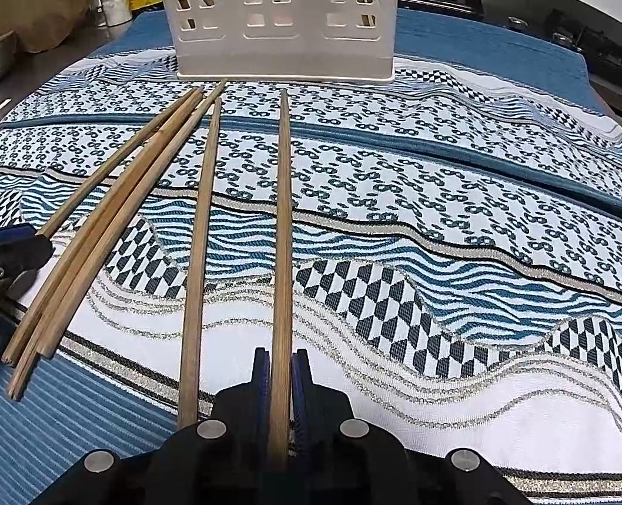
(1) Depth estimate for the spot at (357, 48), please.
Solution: It's 0.248 metres away.
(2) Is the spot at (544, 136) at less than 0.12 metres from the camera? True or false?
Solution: false
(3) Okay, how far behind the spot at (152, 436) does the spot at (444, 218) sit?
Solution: 0.066 metres more distance.
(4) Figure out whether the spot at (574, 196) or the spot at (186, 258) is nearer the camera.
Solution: I'd say the spot at (186, 258).
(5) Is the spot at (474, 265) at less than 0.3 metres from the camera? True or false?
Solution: true
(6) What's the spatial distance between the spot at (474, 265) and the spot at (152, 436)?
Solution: ~0.152 metres
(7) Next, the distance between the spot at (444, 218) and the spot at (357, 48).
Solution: Close to 0.161 metres.
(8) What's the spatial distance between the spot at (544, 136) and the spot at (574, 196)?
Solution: approx 0.060 metres
